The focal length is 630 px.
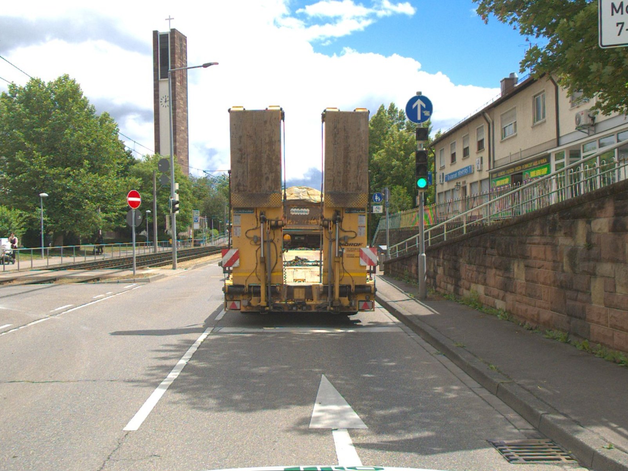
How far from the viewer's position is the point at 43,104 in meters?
47.4

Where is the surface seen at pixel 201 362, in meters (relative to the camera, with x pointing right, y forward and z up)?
(-1.35, 7.63, -1.46)

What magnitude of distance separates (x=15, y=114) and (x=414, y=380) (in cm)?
4982

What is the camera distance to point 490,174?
3480 cm

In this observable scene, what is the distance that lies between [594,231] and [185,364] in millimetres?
4948

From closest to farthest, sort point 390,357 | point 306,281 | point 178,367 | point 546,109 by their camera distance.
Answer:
1. point 178,367
2. point 390,357
3. point 306,281
4. point 546,109

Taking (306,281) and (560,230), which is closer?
(560,230)

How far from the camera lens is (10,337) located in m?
9.37

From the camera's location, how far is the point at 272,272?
10.1m

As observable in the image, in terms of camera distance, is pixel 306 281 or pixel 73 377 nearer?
pixel 73 377

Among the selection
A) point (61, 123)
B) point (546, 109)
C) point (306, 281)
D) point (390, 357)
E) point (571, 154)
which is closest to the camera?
point (390, 357)

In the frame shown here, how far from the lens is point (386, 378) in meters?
6.87

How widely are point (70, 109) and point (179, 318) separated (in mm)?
39510

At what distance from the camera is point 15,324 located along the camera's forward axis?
421 inches

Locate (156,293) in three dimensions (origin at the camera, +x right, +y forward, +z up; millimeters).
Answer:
(-4215, 16882, -1465)

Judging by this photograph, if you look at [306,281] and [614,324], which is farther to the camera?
[306,281]

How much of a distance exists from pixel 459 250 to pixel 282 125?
4.90 m

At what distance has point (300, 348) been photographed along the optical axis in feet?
27.9

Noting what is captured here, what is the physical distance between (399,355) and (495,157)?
94.3ft

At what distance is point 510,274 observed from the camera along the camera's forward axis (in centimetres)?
1000

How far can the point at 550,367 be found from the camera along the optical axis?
656cm

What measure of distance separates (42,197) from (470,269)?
3556 cm

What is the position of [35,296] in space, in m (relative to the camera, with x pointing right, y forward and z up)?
(-6.86, 15.47, -1.42)
